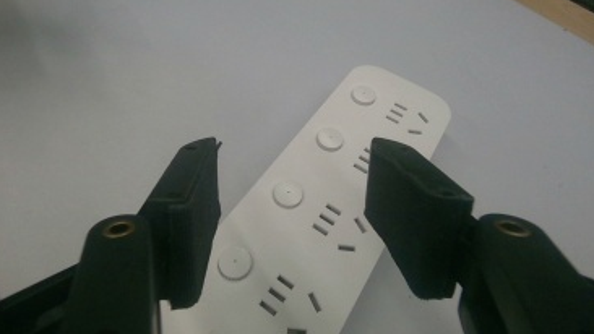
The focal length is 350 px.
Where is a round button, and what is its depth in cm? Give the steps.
Pixel: (236, 258)
Edges: (218, 263), (252, 263)
Span in the image = 252 - 218 = 34 px
Real span ≈ 1.5 cm
Depth = focal length * real span / span in the image = 350 * 1.5 / 34 = 15.4 cm
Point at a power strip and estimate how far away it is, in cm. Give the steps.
Pixel: (297, 244)
Edges: (255, 185), (373, 264)
Span in the image = sqrt((373 - 255)^2 + (264 - 185)^2) = 142 px
Real span ≈ 6.6 cm
Depth = focal length * real span / span in the image = 350 * 6.6 / 142 = 16.3 cm
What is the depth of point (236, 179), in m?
0.217
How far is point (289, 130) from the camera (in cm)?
24.2
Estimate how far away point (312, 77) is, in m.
0.273
